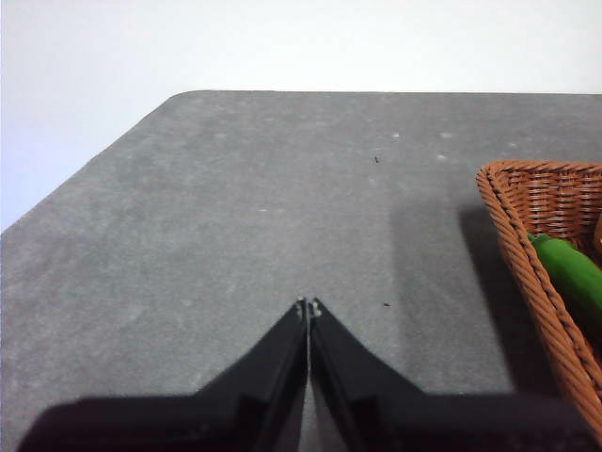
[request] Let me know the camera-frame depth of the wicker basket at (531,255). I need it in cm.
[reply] 24.2 cm.
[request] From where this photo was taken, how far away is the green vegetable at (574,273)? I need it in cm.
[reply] 26.7 cm.
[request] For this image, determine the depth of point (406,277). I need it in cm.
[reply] 32.6 cm.
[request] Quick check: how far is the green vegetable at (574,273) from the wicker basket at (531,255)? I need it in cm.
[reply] 4.7 cm.
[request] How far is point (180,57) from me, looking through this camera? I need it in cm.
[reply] 71.6 cm.
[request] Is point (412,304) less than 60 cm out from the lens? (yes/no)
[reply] Yes.
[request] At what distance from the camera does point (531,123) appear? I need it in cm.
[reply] 59.1 cm.
